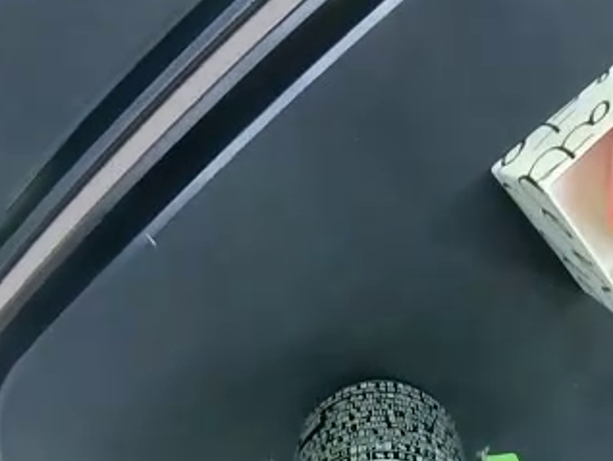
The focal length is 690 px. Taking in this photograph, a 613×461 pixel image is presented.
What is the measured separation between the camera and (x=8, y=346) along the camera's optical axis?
22.0 centimetres

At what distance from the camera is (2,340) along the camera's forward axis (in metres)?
0.220

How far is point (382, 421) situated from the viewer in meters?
0.168

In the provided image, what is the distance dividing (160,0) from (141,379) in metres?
0.120

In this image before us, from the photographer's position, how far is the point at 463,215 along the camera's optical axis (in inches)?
8.27

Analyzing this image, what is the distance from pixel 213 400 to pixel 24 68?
0.404 ft

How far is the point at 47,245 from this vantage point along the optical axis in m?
0.214

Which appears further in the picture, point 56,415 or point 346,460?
point 56,415

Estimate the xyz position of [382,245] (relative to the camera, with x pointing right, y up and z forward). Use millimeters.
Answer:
(23, -4, 212)

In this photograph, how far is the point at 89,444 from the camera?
0.225 meters

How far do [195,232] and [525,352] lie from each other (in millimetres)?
112

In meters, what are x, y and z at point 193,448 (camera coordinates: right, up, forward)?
(-0.039, -0.072, 0.224)

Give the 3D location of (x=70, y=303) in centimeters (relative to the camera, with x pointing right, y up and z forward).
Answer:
(-7.7, -2.2, 21.7)

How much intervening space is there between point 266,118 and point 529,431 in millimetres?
135

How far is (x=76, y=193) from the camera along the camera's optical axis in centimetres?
21.2

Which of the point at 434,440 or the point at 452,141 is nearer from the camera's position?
the point at 434,440

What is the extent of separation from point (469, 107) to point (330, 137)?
4.3cm

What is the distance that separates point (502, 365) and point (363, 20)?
0.387ft

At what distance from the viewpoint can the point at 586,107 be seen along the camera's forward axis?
18.7cm

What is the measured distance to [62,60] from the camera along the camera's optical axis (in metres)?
0.205

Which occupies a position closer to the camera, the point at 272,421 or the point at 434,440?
the point at 434,440
